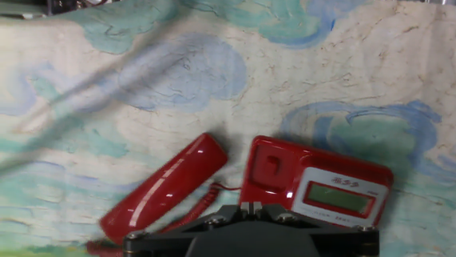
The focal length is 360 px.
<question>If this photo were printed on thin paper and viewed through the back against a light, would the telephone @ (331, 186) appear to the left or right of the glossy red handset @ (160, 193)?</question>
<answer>Left.</answer>
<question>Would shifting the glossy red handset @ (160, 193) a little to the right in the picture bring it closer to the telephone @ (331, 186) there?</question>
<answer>Yes.</answer>
